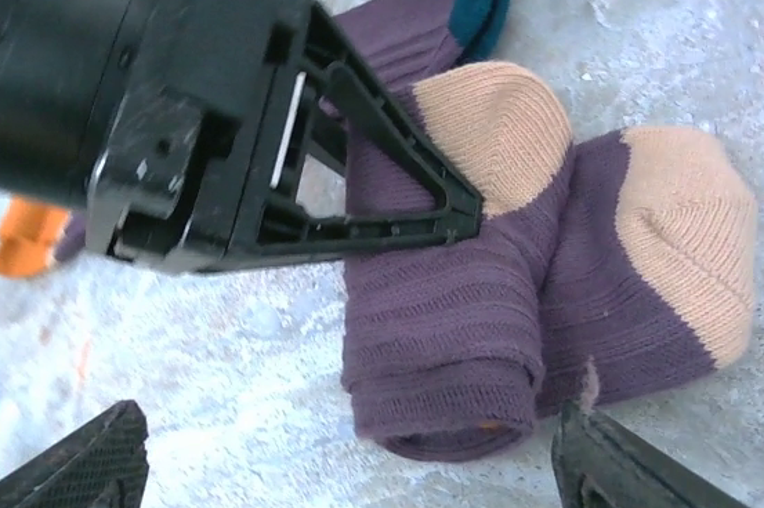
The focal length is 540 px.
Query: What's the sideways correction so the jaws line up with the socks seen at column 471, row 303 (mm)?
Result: 32 millimeters to the right
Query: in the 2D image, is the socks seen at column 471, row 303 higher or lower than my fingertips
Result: higher
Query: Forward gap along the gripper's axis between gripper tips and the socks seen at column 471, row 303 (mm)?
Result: around 48 millimeters
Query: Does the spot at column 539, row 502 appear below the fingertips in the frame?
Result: yes
